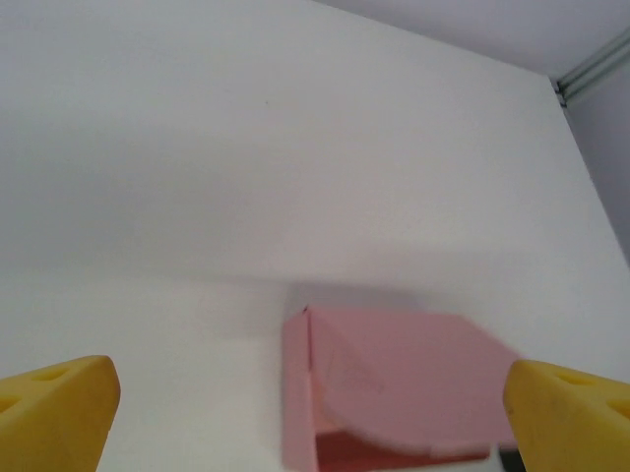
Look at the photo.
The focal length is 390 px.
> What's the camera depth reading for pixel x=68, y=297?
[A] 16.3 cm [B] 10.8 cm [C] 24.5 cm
[C]
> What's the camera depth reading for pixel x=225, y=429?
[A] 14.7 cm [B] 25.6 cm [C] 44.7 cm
[B]
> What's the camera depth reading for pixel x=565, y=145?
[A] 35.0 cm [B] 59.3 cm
[B]
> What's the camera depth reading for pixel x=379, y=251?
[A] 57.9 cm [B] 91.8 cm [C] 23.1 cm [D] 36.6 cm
[D]
